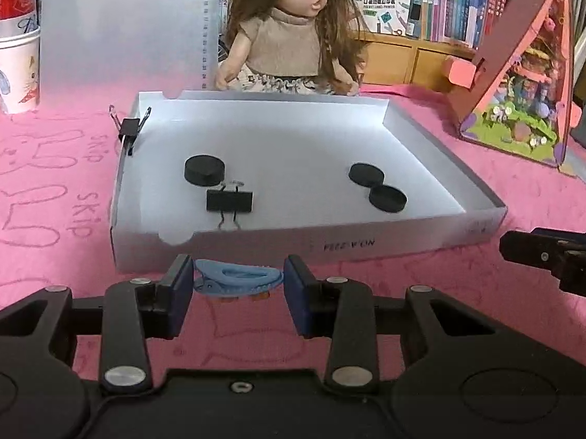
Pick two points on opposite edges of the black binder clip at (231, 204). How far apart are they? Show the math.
Actual size: about 3.4 cm
Endpoints: (206, 204), (252, 205)
Size in pixels = sqrt((252 - 206)^2 + (205 - 204)^2) = 46 px
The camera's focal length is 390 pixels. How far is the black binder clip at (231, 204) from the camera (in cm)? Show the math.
Distance from the camera = focal length * actual size / size in pixels = 390 * 3.4 / 46 = 28.8 cm
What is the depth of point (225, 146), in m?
0.37
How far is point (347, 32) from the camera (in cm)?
47.5
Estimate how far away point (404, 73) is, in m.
0.59
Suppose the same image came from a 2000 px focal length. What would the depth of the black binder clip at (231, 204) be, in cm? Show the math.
Distance from the camera = focal length * actual size / size in pixels = 2000 * 3.4 / 46 = 147.8 cm
